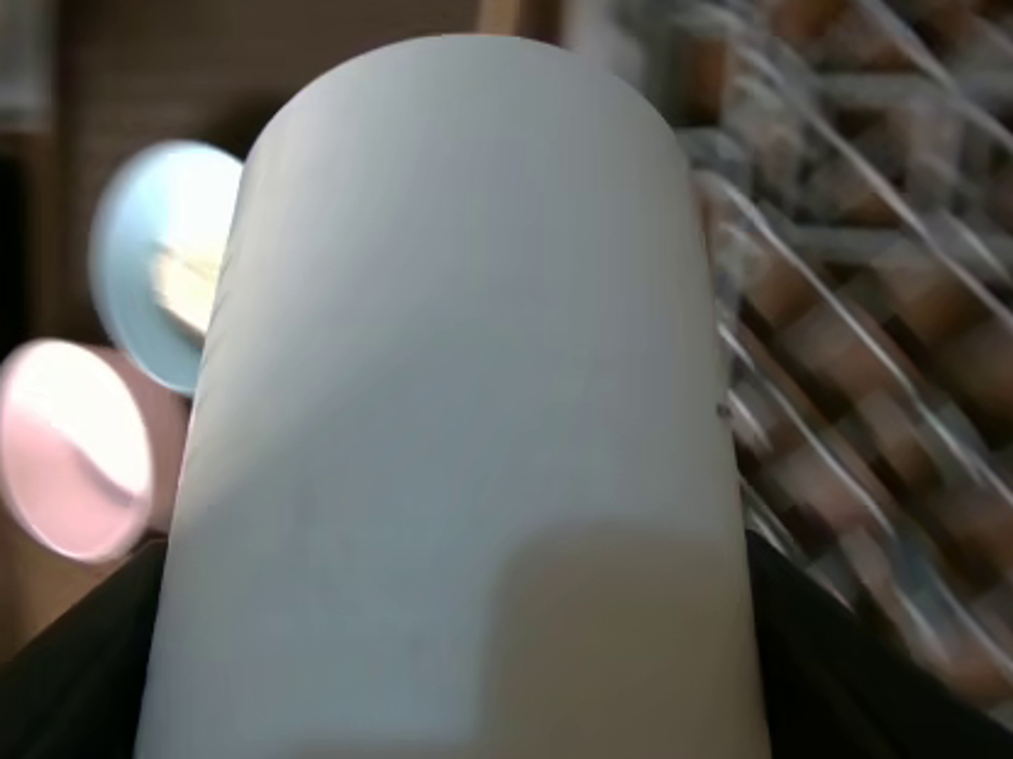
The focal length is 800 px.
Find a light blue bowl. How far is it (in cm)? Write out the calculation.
Pixel: (184, 169)
Endpoints: (132, 360), (178, 143)
Span in the image = sqrt((178 - 132)**2 + (360 - 143)**2) = 222 px
Physical span ~ 11.2 cm
Distance = focal length * physical span / span in the image = 800 * 11.2 / 222 = 40.4 cm
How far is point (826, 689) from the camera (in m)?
0.075
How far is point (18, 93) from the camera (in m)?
0.478
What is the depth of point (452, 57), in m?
0.085
